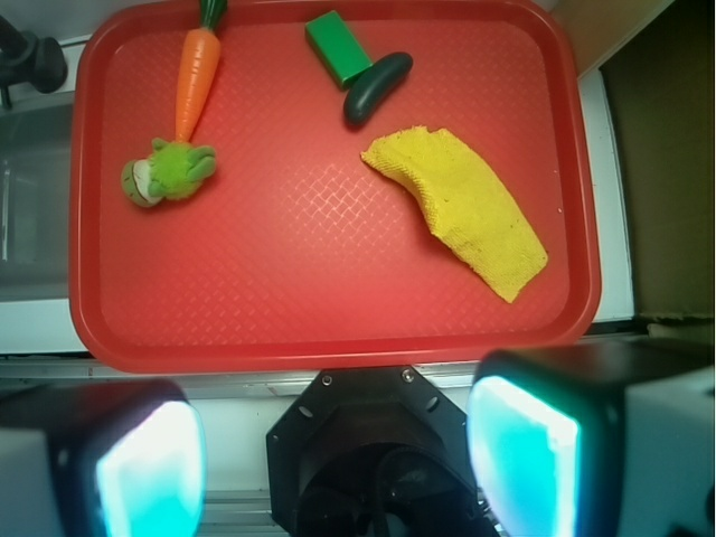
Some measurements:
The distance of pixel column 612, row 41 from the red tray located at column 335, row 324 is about 11.3 inches.
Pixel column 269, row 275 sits 10.8 inches from the camera.
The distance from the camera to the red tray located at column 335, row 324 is 10.8 inches.
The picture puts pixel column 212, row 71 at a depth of 10.8 inches.
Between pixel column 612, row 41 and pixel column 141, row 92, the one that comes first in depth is pixel column 612, row 41.
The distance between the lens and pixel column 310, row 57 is 11.3 inches.
